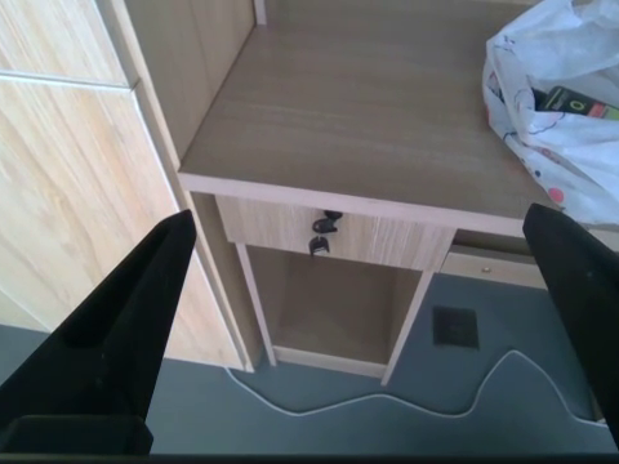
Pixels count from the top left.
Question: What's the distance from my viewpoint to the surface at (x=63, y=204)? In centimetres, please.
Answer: 55.0

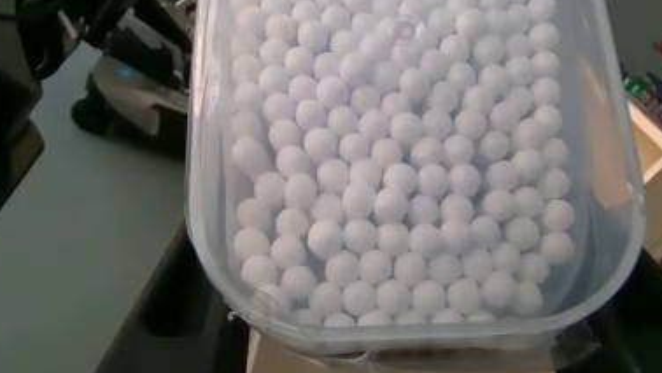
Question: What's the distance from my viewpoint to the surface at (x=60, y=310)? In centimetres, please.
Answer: 139.0

